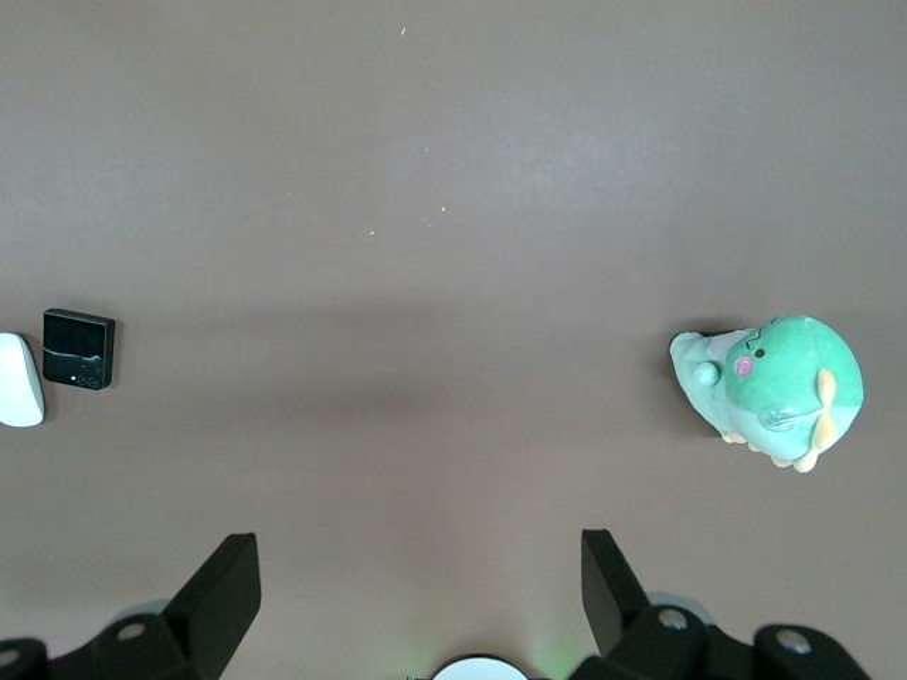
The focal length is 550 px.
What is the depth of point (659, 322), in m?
0.601
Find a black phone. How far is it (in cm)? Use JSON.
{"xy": [77, 339], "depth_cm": 61.2}
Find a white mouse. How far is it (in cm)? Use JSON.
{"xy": [20, 383], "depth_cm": 62.4}
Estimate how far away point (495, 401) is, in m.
0.627
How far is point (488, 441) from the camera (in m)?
0.638
